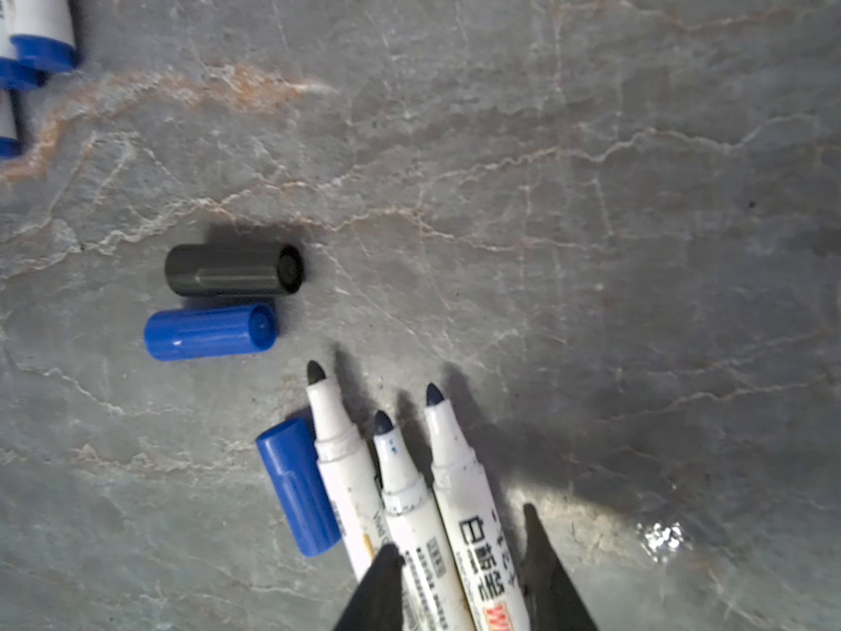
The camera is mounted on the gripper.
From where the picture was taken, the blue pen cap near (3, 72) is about 13.0 centimetres away.
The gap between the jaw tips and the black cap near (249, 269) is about 8.4 centimetres.
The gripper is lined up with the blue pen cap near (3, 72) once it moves 12.9 centimetres to the left and 8.4 centimetres up.
